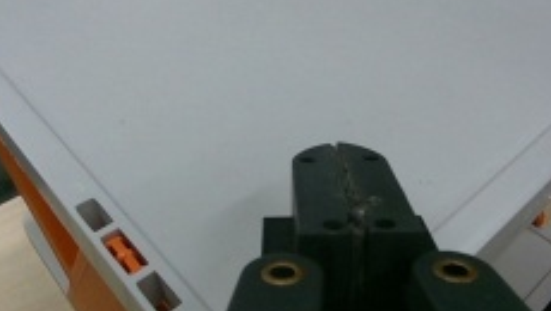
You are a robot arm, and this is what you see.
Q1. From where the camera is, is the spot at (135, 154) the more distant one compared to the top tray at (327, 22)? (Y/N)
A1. N.

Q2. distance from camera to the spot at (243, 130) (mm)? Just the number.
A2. 134

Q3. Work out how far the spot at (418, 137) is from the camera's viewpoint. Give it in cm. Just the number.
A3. 12

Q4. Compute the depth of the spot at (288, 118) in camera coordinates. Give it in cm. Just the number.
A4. 13

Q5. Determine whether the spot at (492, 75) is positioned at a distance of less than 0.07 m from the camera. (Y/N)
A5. N.

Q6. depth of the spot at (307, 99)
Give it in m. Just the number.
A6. 0.15

